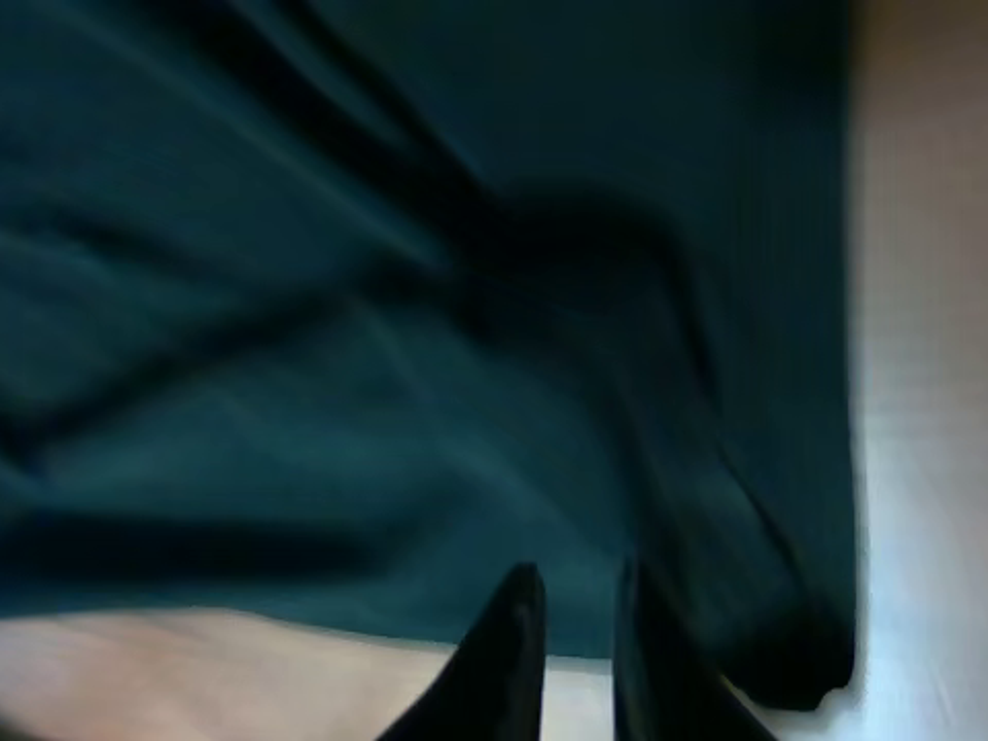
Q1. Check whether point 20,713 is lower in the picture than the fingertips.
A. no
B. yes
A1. B. yes

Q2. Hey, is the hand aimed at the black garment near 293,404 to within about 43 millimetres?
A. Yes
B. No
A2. B. No

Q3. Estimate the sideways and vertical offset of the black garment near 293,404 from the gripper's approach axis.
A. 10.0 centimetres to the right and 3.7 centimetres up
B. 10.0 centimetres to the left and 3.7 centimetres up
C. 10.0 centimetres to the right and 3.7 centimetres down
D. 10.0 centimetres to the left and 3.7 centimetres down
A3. D. 10.0 centimetres to the left and 3.7 centimetres down

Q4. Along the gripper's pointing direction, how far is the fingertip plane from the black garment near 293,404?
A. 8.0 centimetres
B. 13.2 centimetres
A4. B. 13.2 centimetres

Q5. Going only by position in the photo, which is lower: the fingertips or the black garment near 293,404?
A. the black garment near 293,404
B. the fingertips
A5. B. the fingertips

